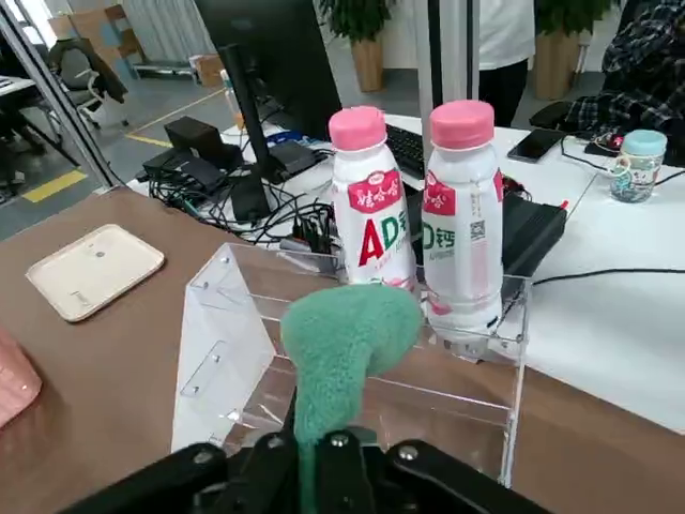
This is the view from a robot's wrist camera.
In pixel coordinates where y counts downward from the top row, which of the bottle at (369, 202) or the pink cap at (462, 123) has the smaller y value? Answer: the pink cap
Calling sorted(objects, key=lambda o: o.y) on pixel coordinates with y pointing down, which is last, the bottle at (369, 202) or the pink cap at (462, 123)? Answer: the bottle
